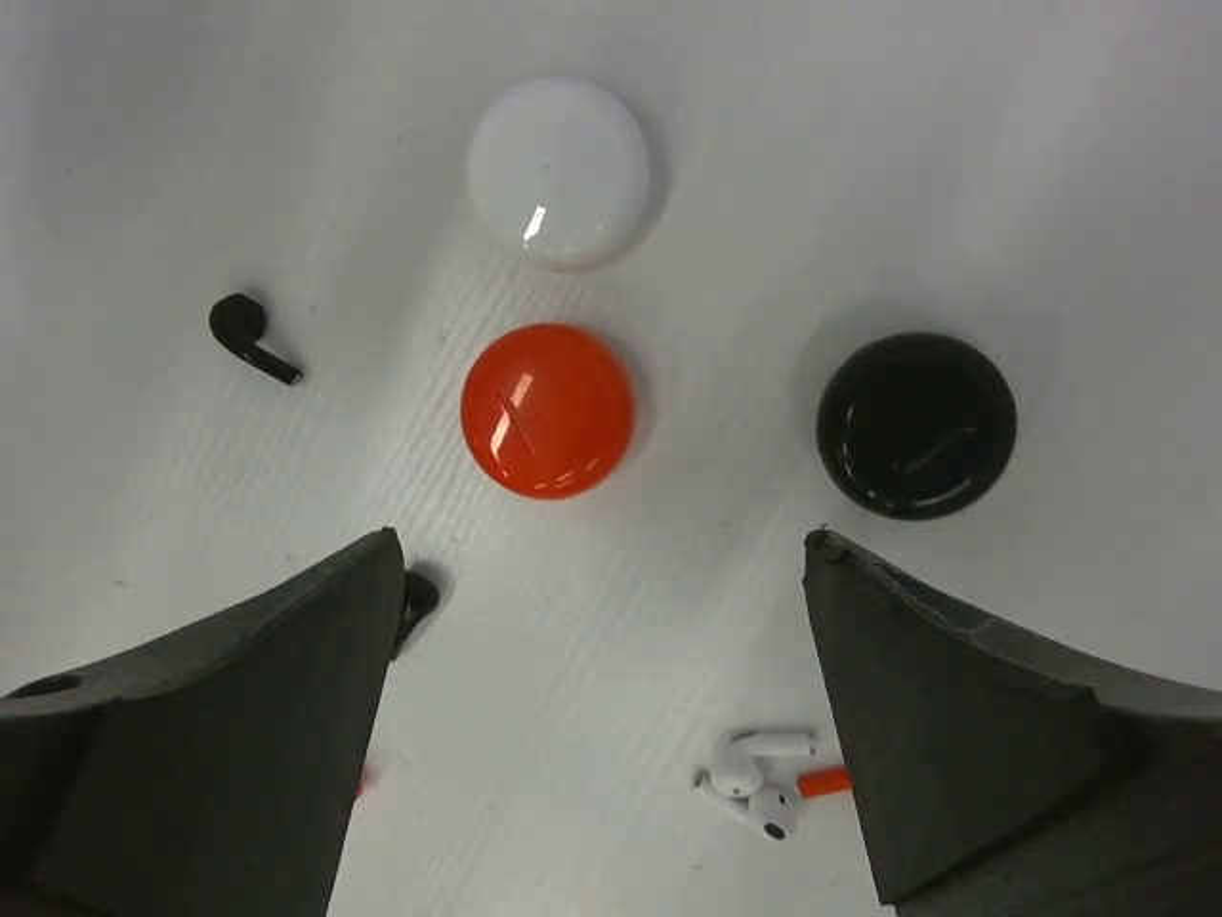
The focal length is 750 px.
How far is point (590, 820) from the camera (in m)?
0.241
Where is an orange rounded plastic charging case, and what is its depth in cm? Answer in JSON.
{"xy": [548, 405], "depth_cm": 20.1}
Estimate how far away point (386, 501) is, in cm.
23.4
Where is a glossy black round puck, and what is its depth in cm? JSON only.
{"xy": [919, 421], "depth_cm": 18.6}
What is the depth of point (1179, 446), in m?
0.195
